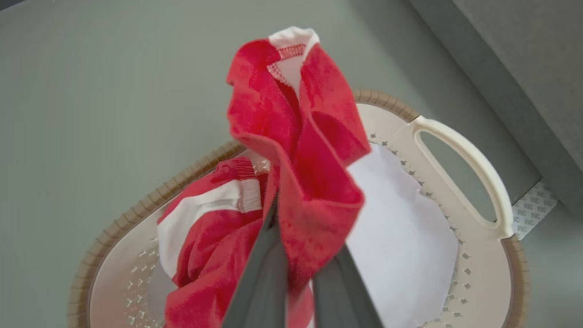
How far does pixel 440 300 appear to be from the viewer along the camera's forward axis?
0.240 m

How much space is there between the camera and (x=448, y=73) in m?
0.422

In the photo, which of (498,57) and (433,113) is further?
(433,113)

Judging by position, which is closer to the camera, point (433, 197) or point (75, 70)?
point (433, 197)

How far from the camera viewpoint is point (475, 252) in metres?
0.223

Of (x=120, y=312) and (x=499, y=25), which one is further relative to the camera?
(x=499, y=25)

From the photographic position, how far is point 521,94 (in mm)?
290

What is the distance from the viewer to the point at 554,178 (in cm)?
31.3

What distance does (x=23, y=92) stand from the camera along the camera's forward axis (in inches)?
13.92

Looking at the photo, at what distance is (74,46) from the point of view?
1.242 ft

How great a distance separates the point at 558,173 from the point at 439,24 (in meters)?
0.223

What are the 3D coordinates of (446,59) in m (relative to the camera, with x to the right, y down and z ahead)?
(0.245, -0.164, 0.428)

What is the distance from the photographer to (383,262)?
270mm

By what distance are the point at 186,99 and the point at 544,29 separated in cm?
40.0

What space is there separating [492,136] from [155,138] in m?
0.470

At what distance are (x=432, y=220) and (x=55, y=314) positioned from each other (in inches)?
16.24

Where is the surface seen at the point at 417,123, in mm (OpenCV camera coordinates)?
(98, -32, 213)

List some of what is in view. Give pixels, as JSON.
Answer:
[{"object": "white basket", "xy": [474, 152]}, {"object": "red garment", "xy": [298, 134]}]
